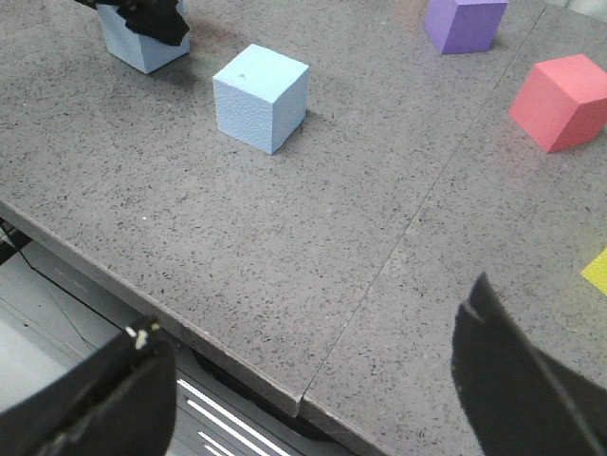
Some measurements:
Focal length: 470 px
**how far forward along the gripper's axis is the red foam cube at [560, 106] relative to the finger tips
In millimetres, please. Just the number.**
336

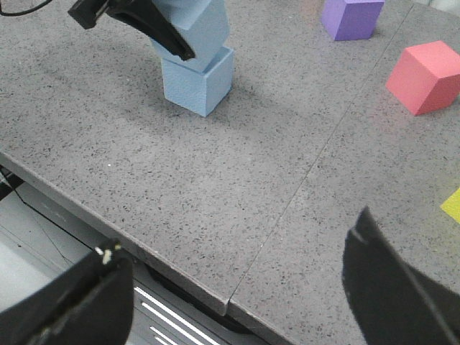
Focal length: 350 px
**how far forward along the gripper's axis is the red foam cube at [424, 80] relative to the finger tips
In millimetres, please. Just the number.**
336

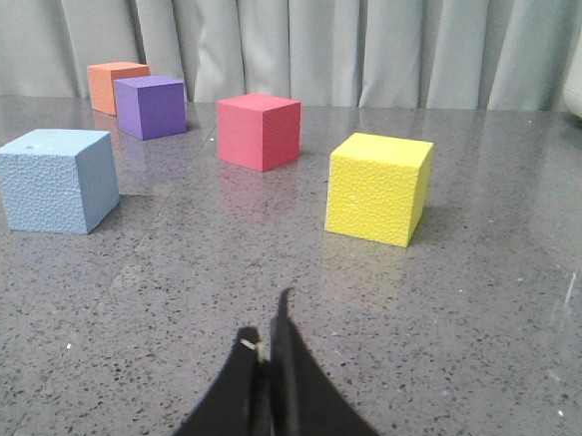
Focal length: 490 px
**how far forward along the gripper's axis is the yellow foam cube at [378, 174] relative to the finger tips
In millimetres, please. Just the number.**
224

